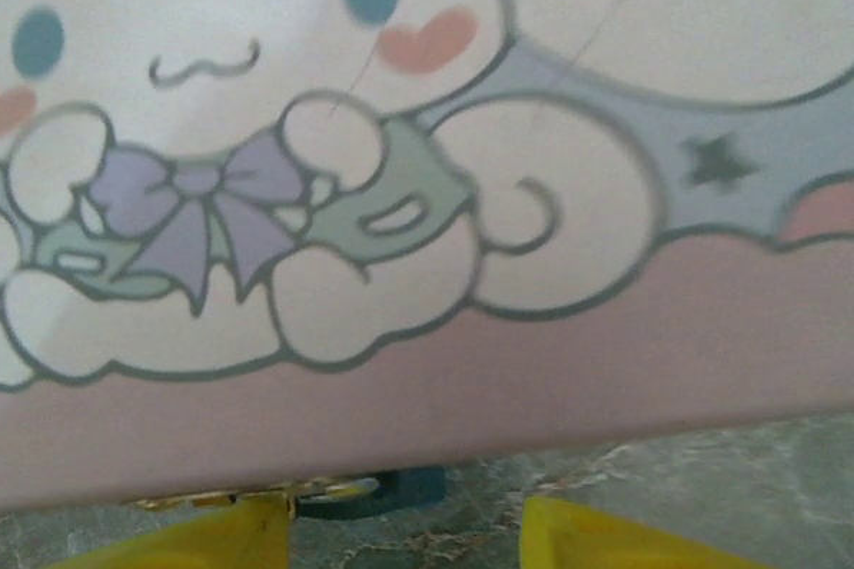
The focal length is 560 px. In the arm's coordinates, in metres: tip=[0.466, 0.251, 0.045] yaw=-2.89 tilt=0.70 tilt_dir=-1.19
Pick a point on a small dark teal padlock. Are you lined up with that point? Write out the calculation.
Small dark teal padlock: pixel (395, 491)
Spot straight below the gripper: (414, 511)
Error right in the image ≈ -0.003 m
Error up in the image ≈ 0.003 m
Image right, in the arm's axes = (cos(yaw), sin(yaw)) = (cos(-2.89), sin(-2.89)) = (-0.969, -0.249)
Image up, in the arm's axes = (-sin(yaw), cos(yaw)) = (0.249, -0.969)
Move = error right * image right + error up * image up = -0.003 * (-0.969, -0.249) + 0.003 * (0.249, -0.969) = (0.004, -0.002) m
New position = tip + move = (0.466, 0.251) + (0.004, -0.002) = (0.470, 0.249) m
Length of the move = sqrt(0.004^2 + (-0.002)^2) = 0.004 m
Lined up (within 0.02 m)? 0.004 < 0.02, so yes
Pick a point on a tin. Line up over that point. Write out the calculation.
Tin: pixel (396, 189)
Spot straight below the gripper: (414, 511)
Error right in the image ≈ 0.006 m, after correcting for the viewing angle (in raw pixels, the point is left of the landing spot)
Error up in the image ≈ 0.035 m
Image right, in the arm's axes = (cos(yaw), sin(yaw)) = (cos(-2.89), sin(-2.89)) = (-0.969, -0.249)
Image up, in the arm's axes = (-sin(yaw), cos(yaw)) = (0.249, -0.969)
Move = error right * image right + error up * image up = 0.006 * (-0.969, -0.249) + 0.035 * (0.249, -0.969) = (0.003, -0.035) m
New position = tip + move = (0.466, 0.251) + (0.003, -0.035) = (0.469, 0.216) m
Length of the move = sqrt(0.003^2 + (-0.035)^2) = 0.035 m
Lined up before the move (within 0.02 m)? 0.035 >= 0.02, so no
